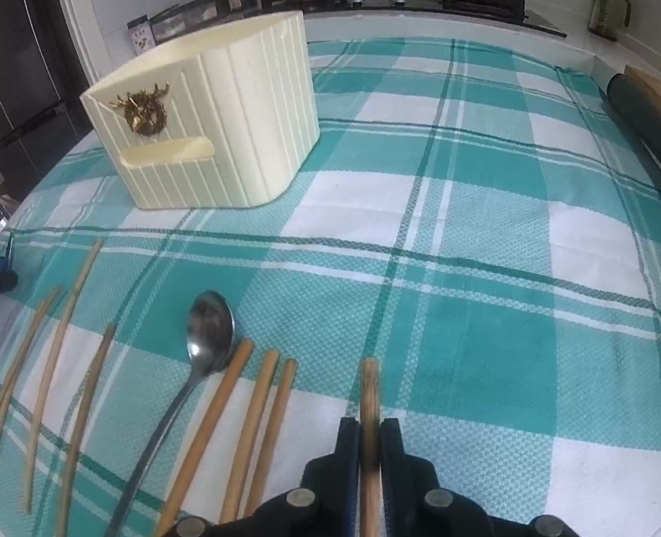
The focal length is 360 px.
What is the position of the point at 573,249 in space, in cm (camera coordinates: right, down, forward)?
(15.7, -1.9, 19.5)

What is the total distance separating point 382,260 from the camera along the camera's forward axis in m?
0.207

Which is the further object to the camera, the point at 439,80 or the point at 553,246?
the point at 439,80

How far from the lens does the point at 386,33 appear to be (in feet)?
1.703

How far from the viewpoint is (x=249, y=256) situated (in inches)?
8.90

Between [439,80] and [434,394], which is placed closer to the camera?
[434,394]

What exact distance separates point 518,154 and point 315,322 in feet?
0.753

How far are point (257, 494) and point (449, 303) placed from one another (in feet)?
0.446

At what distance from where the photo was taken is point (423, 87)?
0.378 metres

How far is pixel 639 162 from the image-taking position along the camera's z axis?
0.891ft

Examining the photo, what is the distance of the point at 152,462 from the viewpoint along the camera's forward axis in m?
0.146

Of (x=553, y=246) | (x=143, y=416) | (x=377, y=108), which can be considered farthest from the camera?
(x=377, y=108)

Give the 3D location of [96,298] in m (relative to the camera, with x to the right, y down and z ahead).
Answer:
(-0.177, 0.014, 0.228)

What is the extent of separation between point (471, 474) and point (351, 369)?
0.246 feet

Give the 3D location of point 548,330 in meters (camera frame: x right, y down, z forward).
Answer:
(0.116, 0.029, 0.162)

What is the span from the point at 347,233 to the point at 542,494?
18.3 centimetres

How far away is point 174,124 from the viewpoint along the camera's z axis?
20.9 centimetres

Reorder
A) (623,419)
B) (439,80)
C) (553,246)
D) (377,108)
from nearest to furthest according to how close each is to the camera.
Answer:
(623,419)
(553,246)
(377,108)
(439,80)

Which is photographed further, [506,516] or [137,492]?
[137,492]

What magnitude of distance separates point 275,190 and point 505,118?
246mm

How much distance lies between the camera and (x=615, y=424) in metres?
0.122

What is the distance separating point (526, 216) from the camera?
0.716ft

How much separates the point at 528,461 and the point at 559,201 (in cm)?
19.2
